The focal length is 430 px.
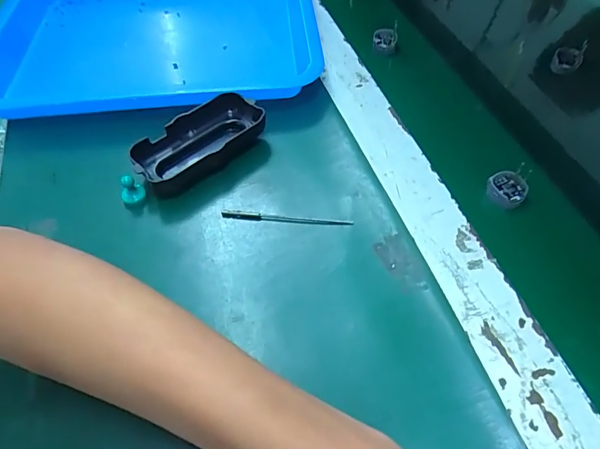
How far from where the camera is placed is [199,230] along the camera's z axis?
0.320 m

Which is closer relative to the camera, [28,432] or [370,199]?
[28,432]

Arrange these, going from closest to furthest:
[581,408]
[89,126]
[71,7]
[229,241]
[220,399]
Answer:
[220,399] < [581,408] < [229,241] < [89,126] < [71,7]

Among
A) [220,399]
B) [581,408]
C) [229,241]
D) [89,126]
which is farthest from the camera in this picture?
[89,126]

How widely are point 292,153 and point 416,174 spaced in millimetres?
104

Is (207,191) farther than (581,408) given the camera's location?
Yes

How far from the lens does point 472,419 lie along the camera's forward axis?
234 mm

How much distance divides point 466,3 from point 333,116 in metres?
1.030

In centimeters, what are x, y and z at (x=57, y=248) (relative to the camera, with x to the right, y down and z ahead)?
(-13.8, 1.4, 24.2)

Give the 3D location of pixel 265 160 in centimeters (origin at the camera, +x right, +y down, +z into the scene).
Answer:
(-3.0, -5.4, 36.0)

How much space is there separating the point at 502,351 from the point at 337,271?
0.365 feet

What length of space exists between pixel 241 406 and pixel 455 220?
20.8cm

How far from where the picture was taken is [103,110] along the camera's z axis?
1.289ft

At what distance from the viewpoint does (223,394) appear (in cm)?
19.0

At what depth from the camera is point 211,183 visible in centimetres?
34.3

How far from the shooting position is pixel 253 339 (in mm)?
267

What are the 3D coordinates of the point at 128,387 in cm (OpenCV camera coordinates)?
(-8.2, 7.8, 20.3)

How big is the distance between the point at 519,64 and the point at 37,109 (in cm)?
121.0

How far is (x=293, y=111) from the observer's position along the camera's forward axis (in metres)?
0.395

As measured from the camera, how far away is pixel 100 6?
531 mm

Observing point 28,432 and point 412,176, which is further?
point 412,176

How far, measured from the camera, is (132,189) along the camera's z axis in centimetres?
32.8

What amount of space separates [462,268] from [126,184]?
0.830 feet
